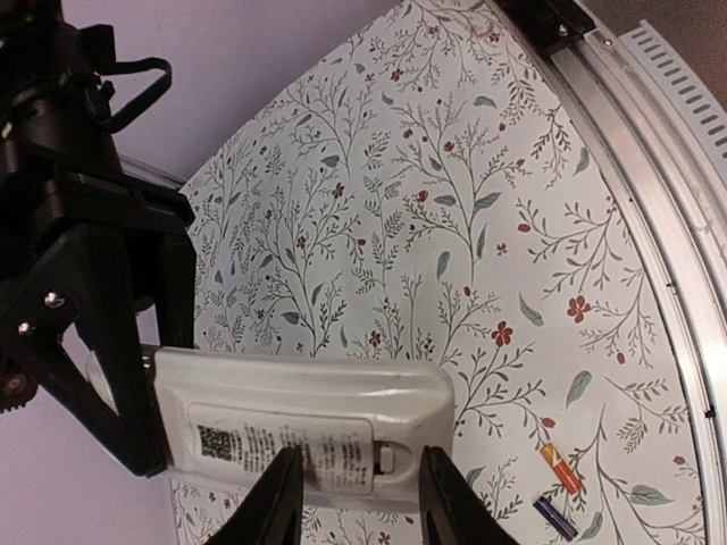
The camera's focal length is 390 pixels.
**Question:** Pick the nearer of the spot at pixel (x=149, y=157) and the spot at pixel (x=210, y=89). Tell me briefly.
**Answer:** The spot at pixel (x=210, y=89), it seems.

**Question:** Tell me the distance from the viewpoint to the spot at pixel (x=58, y=76). Tell me briefly.
**Answer:** The depth is 0.111 meters.

**Question:** Q: distance between the spot at pixel (x=210, y=89) and the spot at pixel (x=100, y=517)? Tell me briefly.
**Answer:** About 0.775 meters apart.

**Question:** Is the spot at pixel (x=658, y=177) nearer the camera than the spot at pixel (x=100, y=517), or is it the reverse? Tell me briefly.
**Answer:** The spot at pixel (x=658, y=177), it seems.

**Question:** Give me the range from the camera to the spot at pixel (x=439, y=103). Tell me briefly.
**Answer:** About 0.382 meters from the camera.

